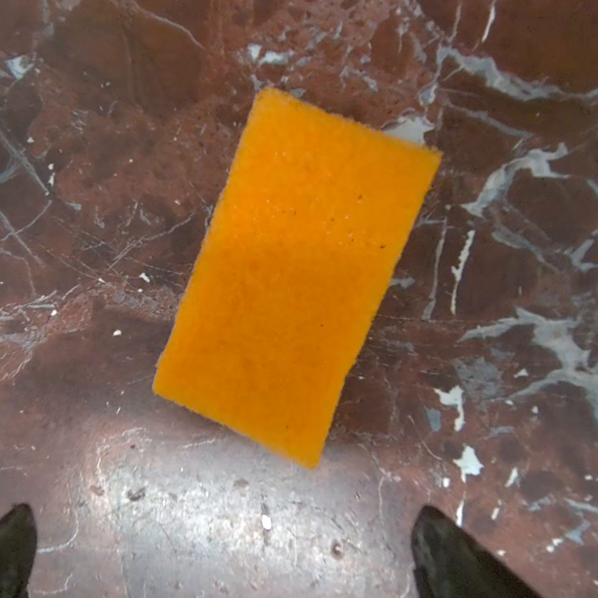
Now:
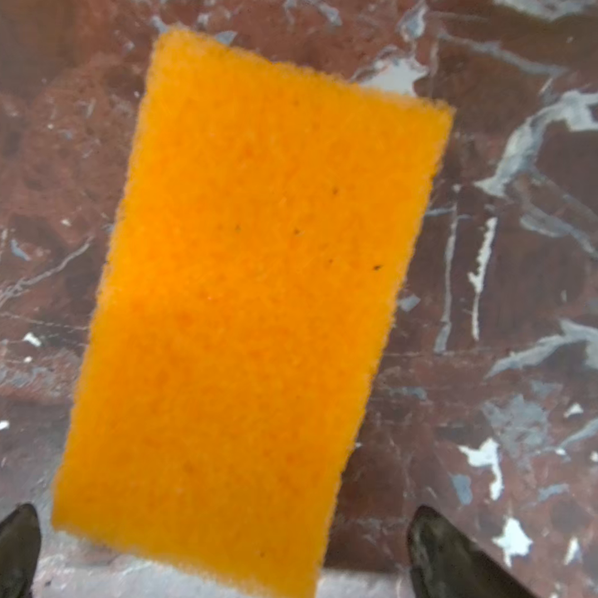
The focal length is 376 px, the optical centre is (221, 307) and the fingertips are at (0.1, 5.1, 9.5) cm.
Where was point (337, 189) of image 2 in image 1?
[361, 196]
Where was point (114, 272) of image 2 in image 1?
[214, 232]
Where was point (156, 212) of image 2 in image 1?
[244, 197]
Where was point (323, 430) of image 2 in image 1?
[336, 348]
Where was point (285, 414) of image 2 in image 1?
[312, 335]
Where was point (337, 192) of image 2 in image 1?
[361, 197]
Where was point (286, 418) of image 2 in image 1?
[312, 338]
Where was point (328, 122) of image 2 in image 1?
[359, 153]
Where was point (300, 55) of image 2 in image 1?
[347, 108]
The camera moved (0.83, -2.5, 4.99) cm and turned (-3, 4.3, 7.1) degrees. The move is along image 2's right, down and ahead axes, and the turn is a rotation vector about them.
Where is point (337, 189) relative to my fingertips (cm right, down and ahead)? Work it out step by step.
Match in image 1: (361, 196)
Lens distortion: small, but non-square pixels can throw off triangulation
Estimated depth: about 8.8 cm
Right of the camera: about 2.7 cm
Down from the camera: about -2.6 cm
From the fingertips = (right, down, depth) - fingertips = (2.7, -2.6, 8.8) - (0.1, 5.1, 9.5) = (2.6, -7.7, -0.7) cm
Would the fingertips close on that exact spot? no
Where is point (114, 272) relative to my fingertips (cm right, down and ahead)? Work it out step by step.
Match in image 1: (214, 232)
Lens distortion: small
With the camera's turn undone = (214, 232) rotated by (3, -4.3, -7.1) degrees = (175, 214)
Shift in x = 175 - 114 = 61 px
Pixels from centre = 175 - 221 = -46 px
Depth = (focal length * move right - pixels from centre * move ahead) / shift = (376 * 0.83 - (-46) * 4.99) / 61 = (312.08 - (-229.54)) / 61 = 541.62 / 61 = 8.9 cm
Right of the camera = (x - centre x) * depth / focal length = (114 - 221) * 8.9 / 376 = -2.5 cm
Down from the camera = (y - centre y) * depth / focal length = (272 - 307) * 8.9 / 376 = -0.8 cm
From the fingertips = (right, down, depth) - fingertips = (-2.5, -0.8, 8.9) - (0.1, 5.1, 9.5) = (-2.6, -5.9, -0.6) cm
Would the fingertips close on that exact spot? no
